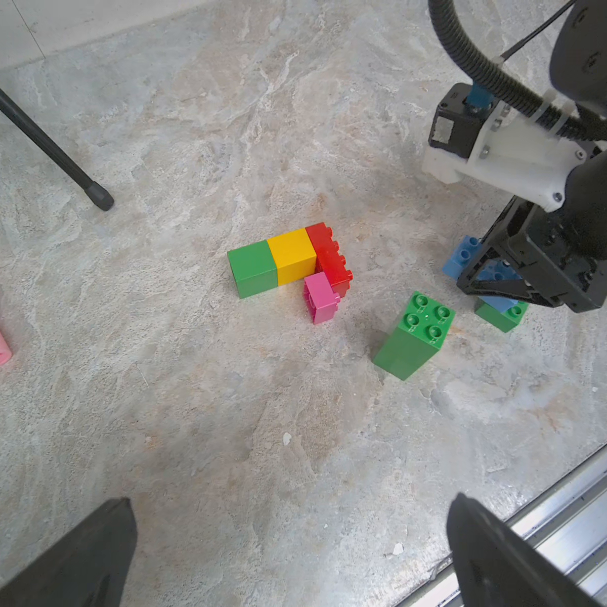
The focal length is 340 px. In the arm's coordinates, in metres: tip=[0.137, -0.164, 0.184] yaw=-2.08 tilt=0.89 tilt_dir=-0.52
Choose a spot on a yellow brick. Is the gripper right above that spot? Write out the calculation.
Yellow brick: pixel (293, 251)
Going straight down, the gripper lands at: (288, 493)
Offset right in the image ≈ 0.003 m
Offset up in the image ≈ 0.183 m
Image right, in the arm's axes = (cos(yaw), sin(yaw)) = (cos(-2.08), sin(-2.08)) = (-0.487, -0.873)
Image up, in the arm's axes = (-sin(yaw), cos(yaw)) = (0.873, -0.487)
Move = offset right × image right + offset up × image up = 0.003 × (-0.487, -0.873) + 0.183 × (0.873, -0.487) = (0.158, -0.092) m
Target = tip + move = (0.137, -0.164) + (0.158, -0.092) = (0.295, -0.256) m
Distance to move = √(0.158² + (-0.092)²) = 0.183 m
Lined up (within 0.02 m)? 0.183 ≥ 0.02, so no
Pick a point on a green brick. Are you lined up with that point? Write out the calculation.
Green brick: pixel (415, 340)
Going straight down, the gripper lands at: (288, 493)
Offset right in the image ≈ 0.085 m
Offset up in the image ≈ 0.088 m
Image right, in the arm's axes = (cos(yaw), sin(yaw)) = (cos(-2.08), sin(-2.08)) = (-0.487, -0.873)
Image up, in the arm's axes = (-sin(yaw), cos(yaw)) = (0.873, -0.487)
Move = offset right × image right + offset up × image up = 0.085 × (-0.487, -0.873) + 0.088 × (0.873, -0.487) = (0.035, -0.117) m
Target = tip + move = (0.137, -0.164) + (0.035, -0.117) = (0.172, -0.281) m
Distance to move = √(0.035² + (-0.117)²) = 0.122 m
Lined up (within 0.02 m)? 0.122 ≥ 0.02, so no
